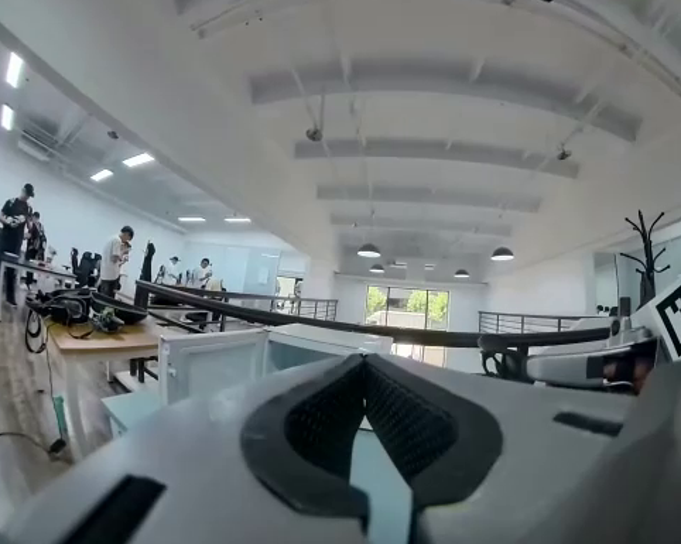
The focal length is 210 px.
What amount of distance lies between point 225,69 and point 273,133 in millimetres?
1301

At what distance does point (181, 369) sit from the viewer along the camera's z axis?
43.5 cm

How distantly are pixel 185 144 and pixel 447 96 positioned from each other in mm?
3009

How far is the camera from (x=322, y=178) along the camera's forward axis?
4.421m

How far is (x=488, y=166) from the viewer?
3092 mm

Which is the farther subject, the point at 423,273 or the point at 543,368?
the point at 423,273

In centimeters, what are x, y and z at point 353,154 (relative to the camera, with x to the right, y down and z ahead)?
(21.4, -207.1, 343.4)

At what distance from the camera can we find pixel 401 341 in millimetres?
1030

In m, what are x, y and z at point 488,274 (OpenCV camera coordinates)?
(4.582, 0.166, 5.789)

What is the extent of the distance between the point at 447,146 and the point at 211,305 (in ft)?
12.842

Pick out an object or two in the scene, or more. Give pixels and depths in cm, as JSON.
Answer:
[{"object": "microwave", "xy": [324, 348], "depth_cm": 67.8}]

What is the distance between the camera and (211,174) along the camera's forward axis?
2127mm

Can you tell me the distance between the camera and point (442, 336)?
3.242 feet

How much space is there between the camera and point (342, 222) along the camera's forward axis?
19.090 ft

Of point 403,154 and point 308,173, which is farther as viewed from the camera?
point 308,173

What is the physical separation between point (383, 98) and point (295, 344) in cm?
311.4

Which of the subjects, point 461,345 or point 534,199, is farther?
point 534,199

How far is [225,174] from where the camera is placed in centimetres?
233.9
